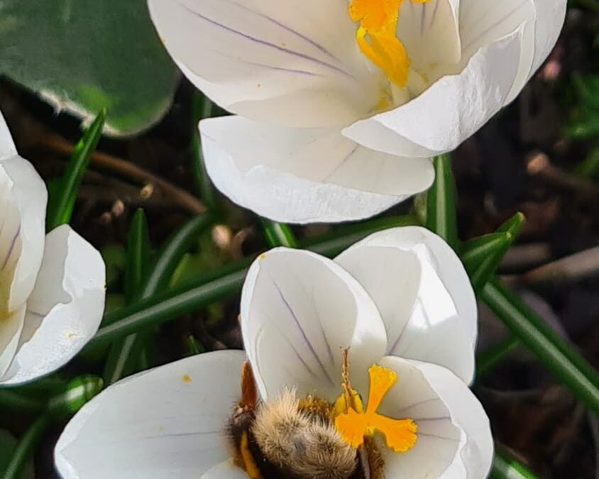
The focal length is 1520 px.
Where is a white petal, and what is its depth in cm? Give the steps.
Location: (306, 172)
Edges: (204, 155), (428, 186)
Size in pixels = sqrt((428 - 204)^2 + (186 - 155)^2) = 226 px
Physical size ≈ 2.2 cm
Distance from the camera = focal length * physical size / size in pixels = 1520 * 2.2 / 226 = 14.8 cm
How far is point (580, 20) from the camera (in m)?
0.21
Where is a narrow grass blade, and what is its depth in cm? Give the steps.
Location: (73, 177)
Edges: (49, 230), (103, 110)
Size in pixels = sqrt((103 - 49)^2 + (230 - 110)^2) = 132 px
Physical size ≈ 1.4 cm
Distance from the camera = focal length * physical size / size in pixels = 1520 * 1.4 / 132 = 16.1 cm
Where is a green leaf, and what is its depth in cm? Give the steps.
Location: (215, 287)
Edges: (84, 350), (408, 216)
Size in pixels = sqrt((408 - 84)^2 + (350 - 216)^2) = 351 px
Physical size ≈ 3.7 cm
Distance from the camera = focal length * physical size / size in pixels = 1520 * 3.7 / 351 = 16.0 cm
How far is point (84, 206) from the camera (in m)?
0.20
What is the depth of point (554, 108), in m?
0.21
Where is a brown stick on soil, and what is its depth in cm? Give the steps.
Location: (128, 172)
Edges: (42, 136), (204, 207)
Size in pixels = sqrt((204 - 42)^2 + (207 - 136)^2) = 177 px
Physical size ≈ 2.4 cm
Distance from the camera = focal length * physical size / size in pixels = 1520 * 2.4 / 177 = 20.6 cm
